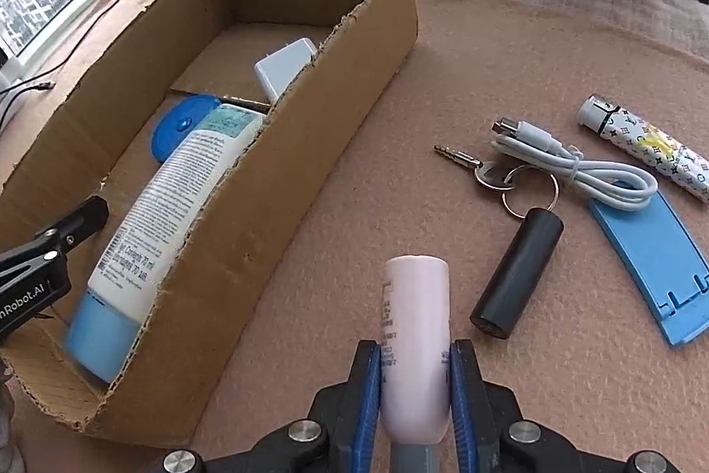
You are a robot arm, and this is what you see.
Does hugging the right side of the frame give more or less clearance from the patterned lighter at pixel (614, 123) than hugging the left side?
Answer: less
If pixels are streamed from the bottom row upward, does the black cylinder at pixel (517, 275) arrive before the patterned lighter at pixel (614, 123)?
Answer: yes
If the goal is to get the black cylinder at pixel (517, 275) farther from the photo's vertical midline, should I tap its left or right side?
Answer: left
